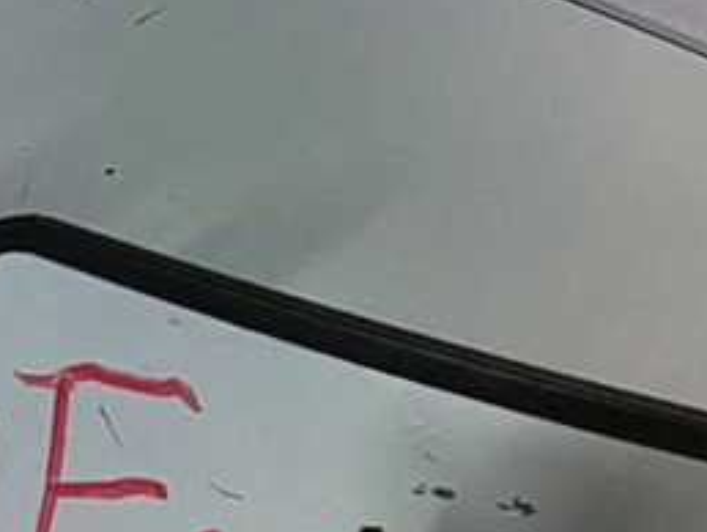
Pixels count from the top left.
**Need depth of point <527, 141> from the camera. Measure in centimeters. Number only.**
48.2

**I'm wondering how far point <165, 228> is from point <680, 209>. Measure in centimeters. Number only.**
24.8

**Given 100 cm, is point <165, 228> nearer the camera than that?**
yep

